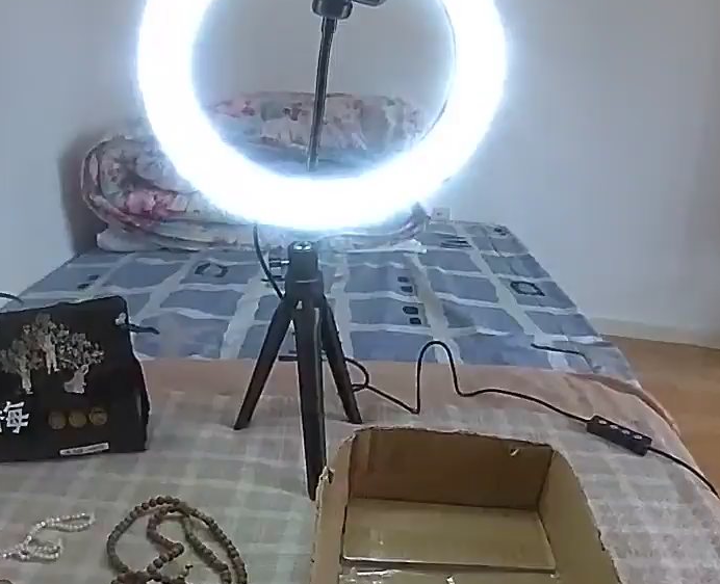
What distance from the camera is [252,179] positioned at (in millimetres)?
476

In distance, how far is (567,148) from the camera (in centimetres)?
177.6

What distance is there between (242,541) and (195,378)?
0.962 feet

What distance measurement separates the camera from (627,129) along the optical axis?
1.747 m

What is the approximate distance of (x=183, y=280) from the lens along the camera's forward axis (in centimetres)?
112.1

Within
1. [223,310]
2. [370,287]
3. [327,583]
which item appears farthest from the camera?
[370,287]

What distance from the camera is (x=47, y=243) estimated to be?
3.982 ft

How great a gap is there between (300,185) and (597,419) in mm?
394

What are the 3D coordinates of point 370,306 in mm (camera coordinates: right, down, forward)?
(17, 22, 1026)

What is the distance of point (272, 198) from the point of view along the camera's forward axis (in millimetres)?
485

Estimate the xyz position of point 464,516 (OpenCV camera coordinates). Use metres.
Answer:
(0.083, 0.173, 0.472)

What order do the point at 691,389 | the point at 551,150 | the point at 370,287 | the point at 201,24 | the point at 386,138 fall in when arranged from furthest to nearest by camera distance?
the point at 551,150
the point at 691,389
the point at 386,138
the point at 370,287
the point at 201,24

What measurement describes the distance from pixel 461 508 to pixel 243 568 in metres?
0.180

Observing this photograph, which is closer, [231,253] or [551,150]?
[231,253]

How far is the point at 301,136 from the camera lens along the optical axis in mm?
1255

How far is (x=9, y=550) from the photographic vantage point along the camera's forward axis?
15.87 inches

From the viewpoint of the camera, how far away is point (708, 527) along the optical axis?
46.8 cm

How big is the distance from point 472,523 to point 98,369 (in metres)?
0.344

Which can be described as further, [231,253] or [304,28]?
[304,28]

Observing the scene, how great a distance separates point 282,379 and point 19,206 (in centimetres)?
72.3

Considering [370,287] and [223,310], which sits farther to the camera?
[370,287]

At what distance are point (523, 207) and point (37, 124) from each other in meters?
1.304

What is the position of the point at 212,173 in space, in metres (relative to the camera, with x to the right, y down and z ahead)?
(-0.108, -0.092, 0.468)
